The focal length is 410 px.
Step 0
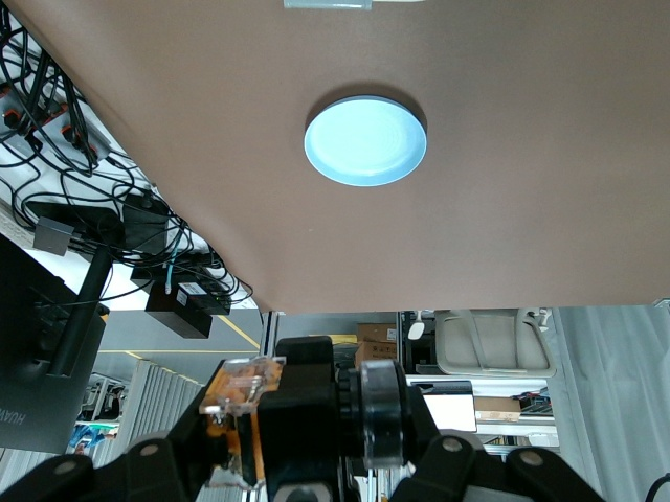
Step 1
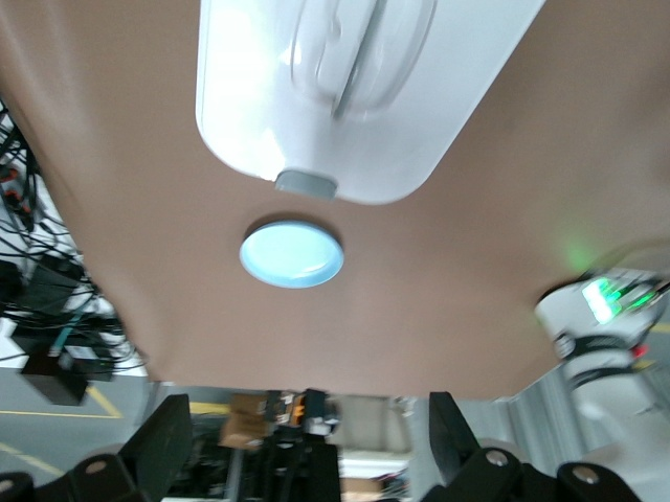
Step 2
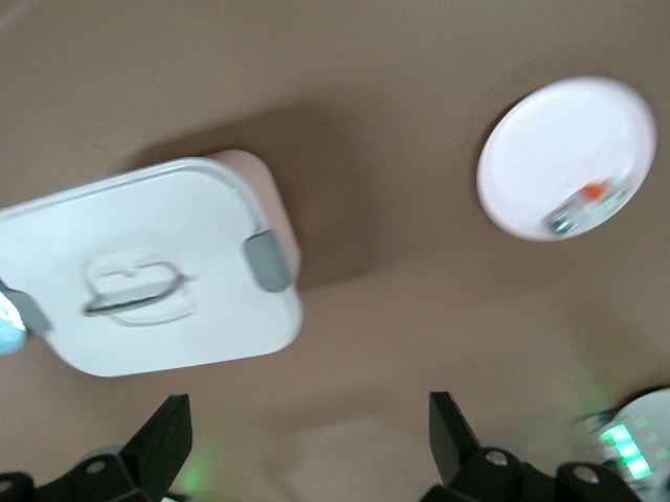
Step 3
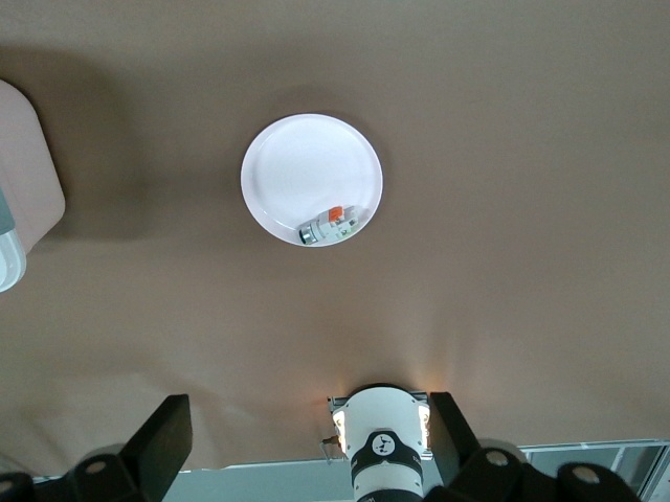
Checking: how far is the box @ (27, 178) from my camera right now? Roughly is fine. 0.47 m
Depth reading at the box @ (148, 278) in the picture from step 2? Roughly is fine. 0.44 m
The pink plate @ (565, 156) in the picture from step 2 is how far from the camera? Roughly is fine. 0.47 m
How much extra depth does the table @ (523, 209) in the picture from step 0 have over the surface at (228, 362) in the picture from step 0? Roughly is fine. 0.62 m
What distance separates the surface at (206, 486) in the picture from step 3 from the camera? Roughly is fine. 0.96 m
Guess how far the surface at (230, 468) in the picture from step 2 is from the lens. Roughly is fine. 0.85 m
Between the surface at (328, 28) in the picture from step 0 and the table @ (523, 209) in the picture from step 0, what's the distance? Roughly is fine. 0.50 m
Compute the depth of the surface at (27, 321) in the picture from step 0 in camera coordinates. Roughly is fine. 0.79 m
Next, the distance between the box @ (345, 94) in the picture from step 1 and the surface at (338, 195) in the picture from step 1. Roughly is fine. 0.12 m
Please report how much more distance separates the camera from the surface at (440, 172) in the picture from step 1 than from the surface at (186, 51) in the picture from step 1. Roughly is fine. 0.14 m
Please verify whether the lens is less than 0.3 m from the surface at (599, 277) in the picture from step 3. No
